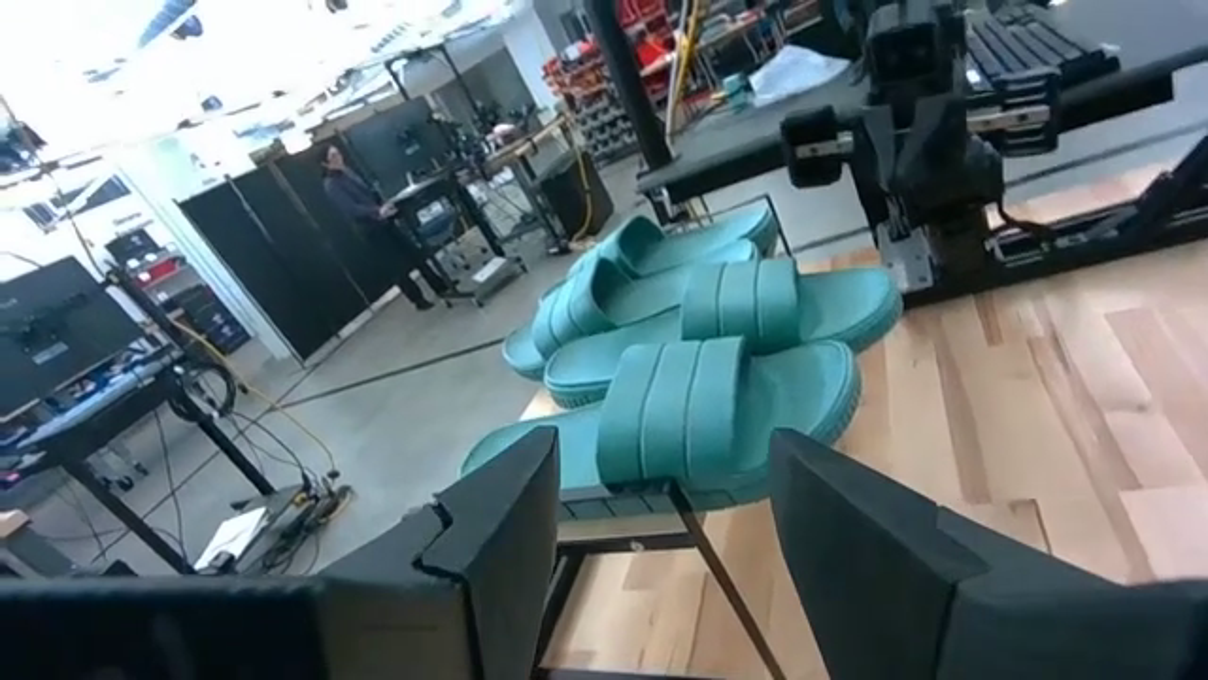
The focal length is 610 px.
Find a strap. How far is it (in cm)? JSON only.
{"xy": [740, 295], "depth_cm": 39.5}
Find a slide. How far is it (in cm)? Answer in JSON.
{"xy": [689, 414], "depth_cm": 31.7}
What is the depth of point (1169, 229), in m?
0.543
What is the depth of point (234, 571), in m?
2.657
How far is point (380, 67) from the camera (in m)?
5.052
